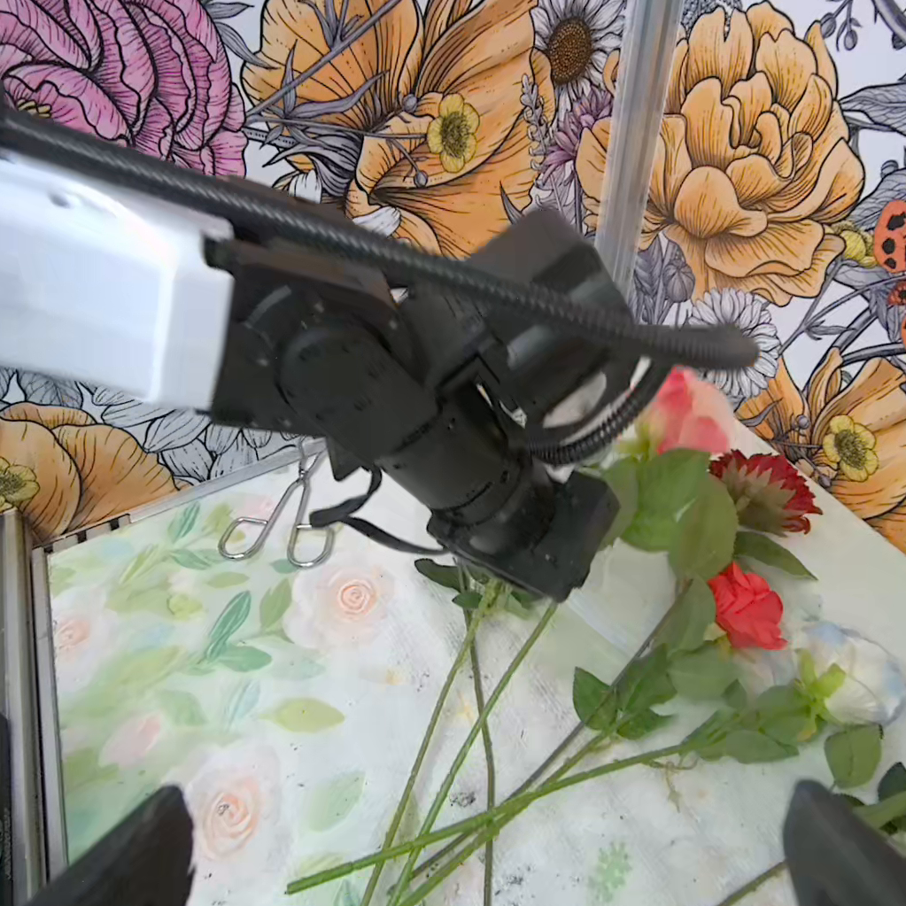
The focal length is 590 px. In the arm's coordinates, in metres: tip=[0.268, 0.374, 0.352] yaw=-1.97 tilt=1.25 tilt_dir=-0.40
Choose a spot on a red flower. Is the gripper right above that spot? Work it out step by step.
Red flower: pixel (750, 608)
Spot straight below the gripper: below the picture
Offset right in the picture: about 0.206 m
Offset up in the picture: about 0.228 m
Picture right, in the arm's axes = (cos(yaw), sin(yaw)) = (cos(-1.97), sin(-1.97)) = (-0.389, -0.921)
Picture up, in the arm's axes = (-sin(yaw), cos(yaw)) = (0.921, -0.389)
Move = offset right * picture right + offset up * picture up = 0.206 * (-0.389, -0.921) + 0.228 * (0.921, -0.389) = (0.130, -0.278) m
Goal = tip + move = (0.268, 0.374) + (0.130, -0.278) = (0.398, 0.096) m
Distance to move = sqrt(0.130^2 + (-0.278)^2) = 0.307 m
Lined up (within 0.02 m)? 0.307 >= 0.02, so no
